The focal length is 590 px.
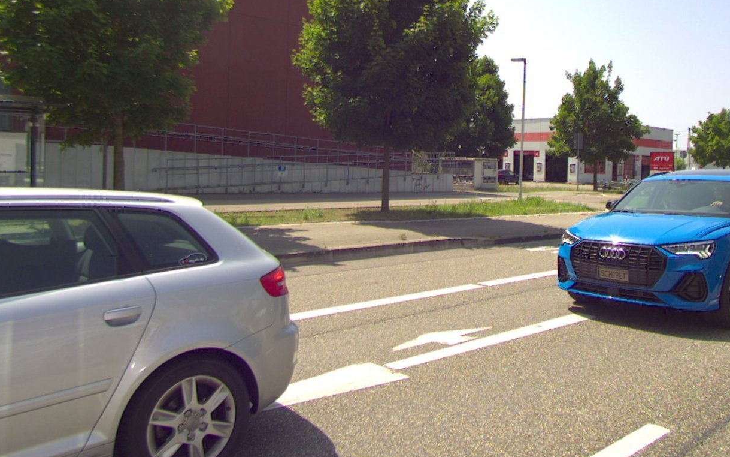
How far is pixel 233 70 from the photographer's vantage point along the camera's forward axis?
26.6 meters

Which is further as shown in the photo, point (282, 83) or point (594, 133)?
point (594, 133)

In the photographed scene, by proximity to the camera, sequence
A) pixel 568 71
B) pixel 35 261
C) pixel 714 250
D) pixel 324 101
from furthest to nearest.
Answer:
pixel 568 71, pixel 324 101, pixel 714 250, pixel 35 261

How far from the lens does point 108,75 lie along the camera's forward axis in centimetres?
1139

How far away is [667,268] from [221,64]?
2360cm

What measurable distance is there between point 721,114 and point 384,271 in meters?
55.6

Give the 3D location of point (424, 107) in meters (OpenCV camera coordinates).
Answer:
(1.63, -3.16, 15.88)

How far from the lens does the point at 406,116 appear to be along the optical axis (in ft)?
52.4

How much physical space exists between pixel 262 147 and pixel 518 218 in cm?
1436

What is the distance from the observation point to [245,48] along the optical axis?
26772 millimetres

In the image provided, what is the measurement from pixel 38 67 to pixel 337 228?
6.43 meters

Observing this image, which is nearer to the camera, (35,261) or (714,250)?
(35,261)

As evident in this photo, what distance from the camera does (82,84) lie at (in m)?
11.0

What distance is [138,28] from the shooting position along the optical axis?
12073 millimetres

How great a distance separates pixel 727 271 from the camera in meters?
5.68

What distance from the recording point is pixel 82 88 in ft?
35.9

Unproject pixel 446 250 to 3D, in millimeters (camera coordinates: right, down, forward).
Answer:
(1674, 423, 12164)

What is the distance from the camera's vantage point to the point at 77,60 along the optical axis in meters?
11.0

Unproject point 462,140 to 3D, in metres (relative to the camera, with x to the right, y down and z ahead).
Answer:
(6.71, -5.77, 40.22)

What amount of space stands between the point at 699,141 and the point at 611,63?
71.6 ft

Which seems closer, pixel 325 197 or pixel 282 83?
pixel 325 197

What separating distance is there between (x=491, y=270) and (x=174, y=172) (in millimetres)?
17293

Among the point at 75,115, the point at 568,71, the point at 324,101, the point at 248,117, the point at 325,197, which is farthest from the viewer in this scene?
the point at 568,71
